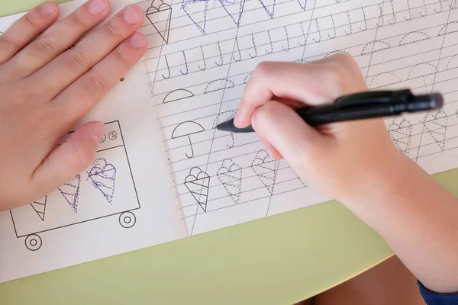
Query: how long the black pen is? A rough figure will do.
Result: 124 millimetres
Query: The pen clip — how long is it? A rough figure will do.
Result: 43 millimetres
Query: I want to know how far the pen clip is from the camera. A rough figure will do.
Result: 336 millimetres
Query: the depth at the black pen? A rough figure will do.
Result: 343 millimetres
